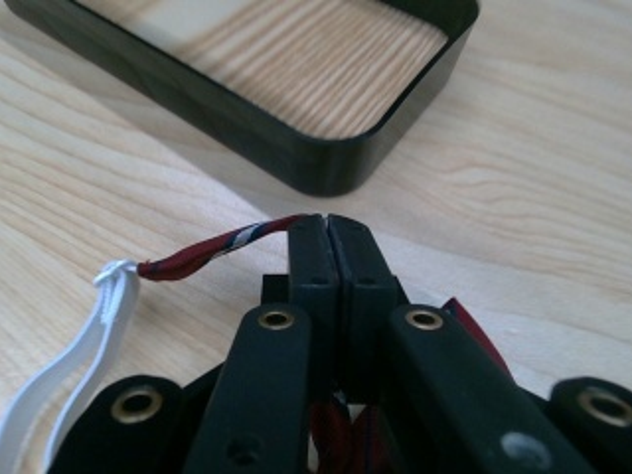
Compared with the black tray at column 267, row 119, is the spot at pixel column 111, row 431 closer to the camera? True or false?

true

